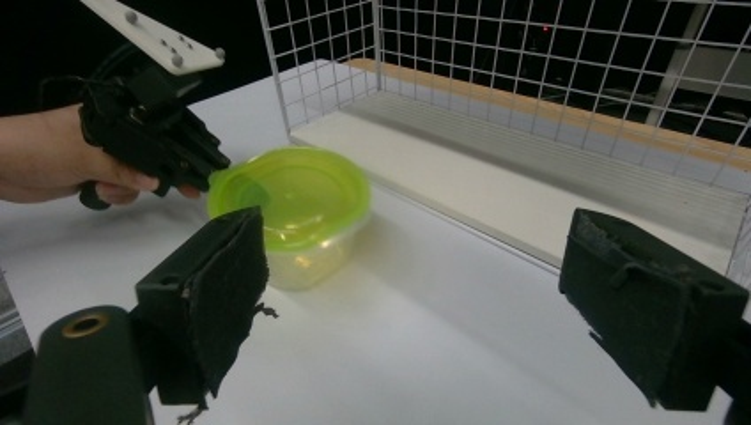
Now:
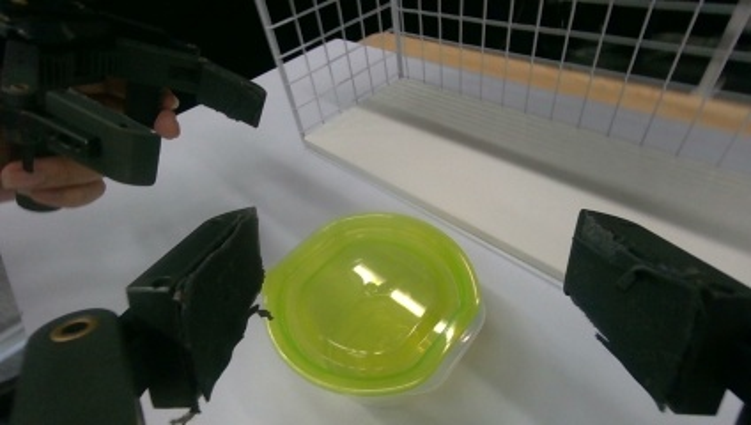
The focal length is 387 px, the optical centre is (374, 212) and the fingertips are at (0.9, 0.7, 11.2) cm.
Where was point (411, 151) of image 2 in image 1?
[388, 146]
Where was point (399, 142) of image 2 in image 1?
[377, 139]
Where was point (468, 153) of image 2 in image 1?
[438, 150]
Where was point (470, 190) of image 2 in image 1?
[440, 178]
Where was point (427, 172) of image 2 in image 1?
[402, 163]
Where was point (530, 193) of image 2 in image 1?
[494, 182]
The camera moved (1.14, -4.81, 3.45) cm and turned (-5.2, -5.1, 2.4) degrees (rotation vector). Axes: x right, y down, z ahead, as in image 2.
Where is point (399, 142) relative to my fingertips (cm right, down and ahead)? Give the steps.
In image 1: (377, 139)
Lens distortion: small
Without the rotation = (377, 139) rotated by (5.2, 5.1, -2.4) degrees = (408, 101)
Disparity in y = 101 - 142 = -41 px
Pixels from centre = 101 - 212 = -111 px
Depth = (focal length × move down - pixels from centre × move ahead) / disparity = (387 × (-4.81) - (-111) × 3.45) / (-41) = (-1861.47 - (-382.95)) / (-41) = -1478.52 / (-41) = 36.1 cm
Right of the camera = (x - centre x) × depth / focal length = (399 - 374) × 36.1 / 387 = 2.3 cm
Down from the camera = (y - centre y) × depth / focal length = (142 - 212) × 36.1 / 387 = -6.5 cm
From the fingertips = (right, down, depth) - fingertips = (2.3, -6.5, 36.1) - (0.9, 0.7, 11.2) = (1.4, -7.2, 24.9) cm
Would the fingertips close on that exact spot? no
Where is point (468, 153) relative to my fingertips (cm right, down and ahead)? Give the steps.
In image 1: (438, 150)
Lens distortion: small
Without the rotation = (438, 150) rotated by (5.2, 5.1, -2.4) degrees = (472, 108)
Disparity in y = 108 - 153 = -45 px
Pixels from centre = 108 - 212 = -104 px
Depth = (focal length × move down - pixels from centre × move ahead) / disparity = (387 × (-4.81) - (-104) × 3.45) / (-45) = (-1861.47 - (-358.8)) / (-45) = -1502.67 / (-45) = 33.4 cm
Right of the camera = (x - centre x) × depth / focal length = (468 - 374) × 33.4 / 387 = 8.1 cm
Down from the camera = (y - centre y) × depth / focal length = (153 - 212) × 33.4 / 387 = -5.1 cm
From the fingertips = (right, down, depth) - fingertips = (8.1, -5.1, 33.4) - (0.9, 0.7, 11.2) = (7.2, -5.8, 22.2) cm
Would the fingertips close on that exact spot? no
